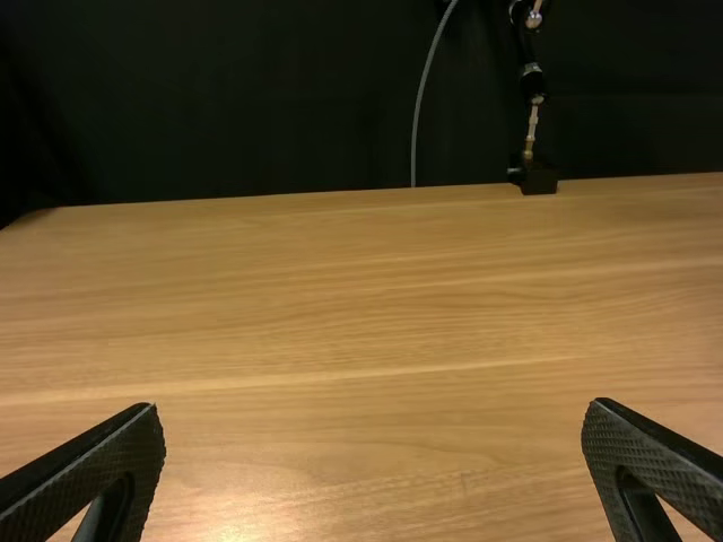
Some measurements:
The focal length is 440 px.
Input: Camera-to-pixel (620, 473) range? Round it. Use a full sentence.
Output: The distance from the camera to pixel (620, 473) is 7 cm.
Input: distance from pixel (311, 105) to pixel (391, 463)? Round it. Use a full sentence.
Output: Going straight from pixel (311, 105) to pixel (391, 463) covers 53 cm.
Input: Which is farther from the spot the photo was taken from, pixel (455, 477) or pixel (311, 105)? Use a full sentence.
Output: Between pixel (455, 477) and pixel (311, 105), the one lying at greater depth is pixel (311, 105).
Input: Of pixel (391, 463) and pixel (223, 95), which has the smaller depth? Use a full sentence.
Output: Between pixel (391, 463) and pixel (223, 95), the lens is nearest to pixel (391, 463).
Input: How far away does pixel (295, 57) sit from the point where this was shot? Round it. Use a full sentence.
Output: Pixel (295, 57) sits 60 cm from the camera.
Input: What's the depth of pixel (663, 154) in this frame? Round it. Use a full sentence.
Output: Looking through the camera, pixel (663, 154) is about 72 cm away.
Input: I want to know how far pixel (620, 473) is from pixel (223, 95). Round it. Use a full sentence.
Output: Measured point to point, pixel (620, 473) and pixel (223, 95) are 66 cm apart.
